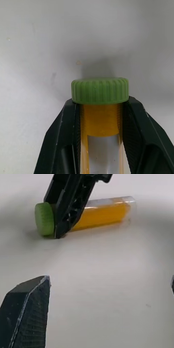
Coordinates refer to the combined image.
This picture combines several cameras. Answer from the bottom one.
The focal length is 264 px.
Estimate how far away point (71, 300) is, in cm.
20.1
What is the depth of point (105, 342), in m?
0.169
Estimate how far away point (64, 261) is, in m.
0.242
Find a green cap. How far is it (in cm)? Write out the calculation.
Position in the image: (44, 220)
Opposite edges: (43, 202), (45, 237)
Size in pixels = √((45 − 43)² + (237 − 202)²) = 35 px
Actual size ≈ 3.5 cm
Depth = focal length × actual size ÷ size in pixels = 264 × 3.5 ÷ 35 = 26.4 cm
